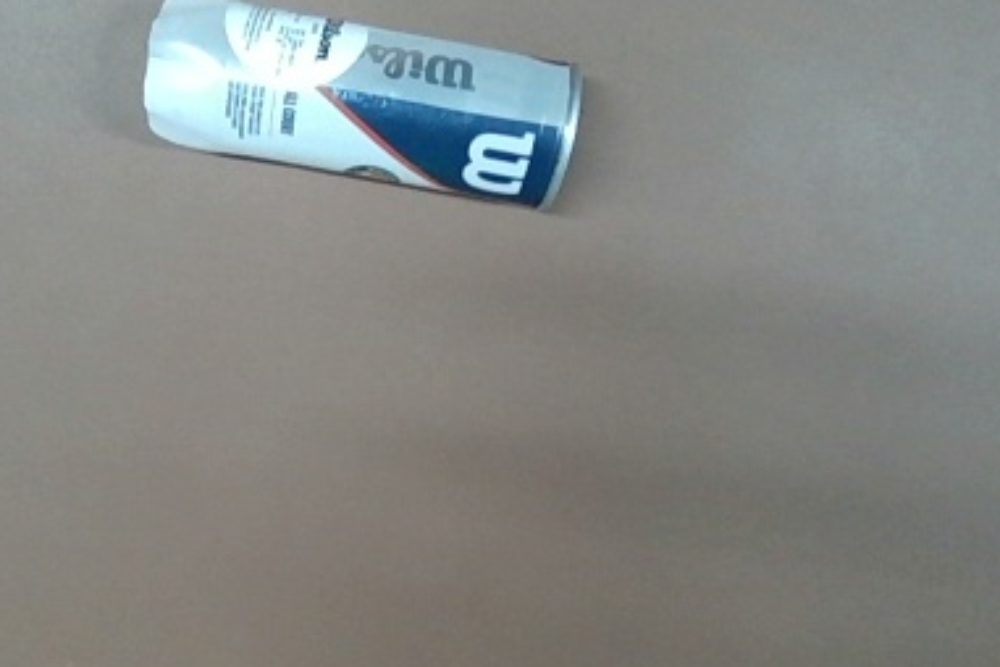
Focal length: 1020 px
Q1. How wide is the can from the gripper's point of view?
A1. About 7.2 centimetres across.

Q2. How long is the can?
A2. Looks like 20.9 centimetres.

